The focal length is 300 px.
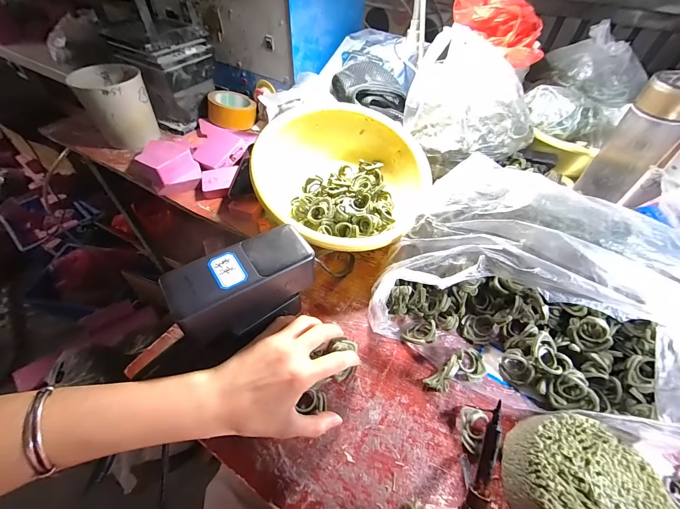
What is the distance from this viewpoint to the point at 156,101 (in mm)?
618

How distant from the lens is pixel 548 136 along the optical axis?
1.630 ft

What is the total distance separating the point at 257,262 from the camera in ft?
0.887

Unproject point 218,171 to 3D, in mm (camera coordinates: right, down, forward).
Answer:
(-212, -145, 520)

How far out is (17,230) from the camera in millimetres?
1268

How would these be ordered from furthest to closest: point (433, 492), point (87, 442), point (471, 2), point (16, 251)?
point (16, 251)
point (471, 2)
point (433, 492)
point (87, 442)

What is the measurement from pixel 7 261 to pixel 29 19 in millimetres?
865

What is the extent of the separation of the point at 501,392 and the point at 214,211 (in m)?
0.464

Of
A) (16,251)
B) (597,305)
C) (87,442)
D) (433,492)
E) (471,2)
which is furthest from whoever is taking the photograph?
(16,251)

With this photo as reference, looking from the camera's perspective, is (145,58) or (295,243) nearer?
(295,243)

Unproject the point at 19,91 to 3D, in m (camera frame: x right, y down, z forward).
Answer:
(-1.447, -0.735, 1.347)

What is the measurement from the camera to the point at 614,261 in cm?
27.1

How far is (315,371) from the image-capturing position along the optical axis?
0.816 ft

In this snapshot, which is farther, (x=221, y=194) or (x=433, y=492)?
(x=221, y=194)

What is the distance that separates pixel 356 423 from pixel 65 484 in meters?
0.947

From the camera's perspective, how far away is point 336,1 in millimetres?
611

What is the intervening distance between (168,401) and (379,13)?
1.211 meters

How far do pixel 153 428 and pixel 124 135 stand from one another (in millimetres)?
589

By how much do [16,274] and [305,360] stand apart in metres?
1.550

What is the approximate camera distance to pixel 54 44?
2.410 feet

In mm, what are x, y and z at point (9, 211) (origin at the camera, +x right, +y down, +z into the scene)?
(-1423, -184, 1284)

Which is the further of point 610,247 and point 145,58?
point 145,58

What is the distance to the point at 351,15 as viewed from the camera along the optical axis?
2.179 feet
